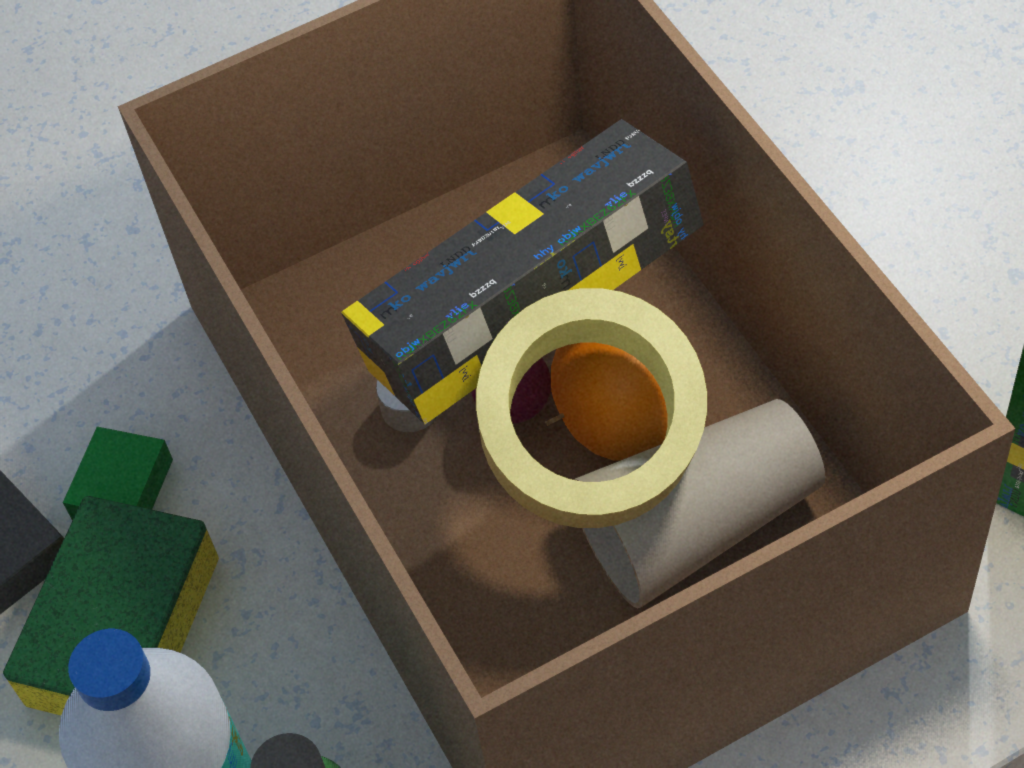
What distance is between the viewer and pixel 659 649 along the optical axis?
80.9 cm

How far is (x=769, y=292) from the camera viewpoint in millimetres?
996

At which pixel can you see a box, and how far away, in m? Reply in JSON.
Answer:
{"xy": [523, 264], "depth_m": 0.910}

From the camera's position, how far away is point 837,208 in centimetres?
110.9

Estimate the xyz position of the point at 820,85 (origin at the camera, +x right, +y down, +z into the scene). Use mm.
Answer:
(184, -178, 1161)

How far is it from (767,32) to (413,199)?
0.248m

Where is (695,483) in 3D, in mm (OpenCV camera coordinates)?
(88, 48, 937)

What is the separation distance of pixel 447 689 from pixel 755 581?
136 mm

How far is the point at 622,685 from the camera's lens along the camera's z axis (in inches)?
32.17

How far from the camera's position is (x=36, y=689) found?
0.946 m

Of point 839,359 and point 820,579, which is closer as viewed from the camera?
point 820,579

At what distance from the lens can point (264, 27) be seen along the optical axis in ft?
4.015

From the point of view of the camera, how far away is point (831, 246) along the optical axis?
89.6 cm

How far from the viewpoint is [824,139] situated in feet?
3.734

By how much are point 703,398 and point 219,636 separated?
0.284m

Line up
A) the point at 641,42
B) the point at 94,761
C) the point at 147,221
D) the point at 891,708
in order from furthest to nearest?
the point at 147,221 → the point at 641,42 → the point at 891,708 → the point at 94,761

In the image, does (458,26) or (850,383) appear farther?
(458,26)

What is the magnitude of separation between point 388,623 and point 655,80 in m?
0.316
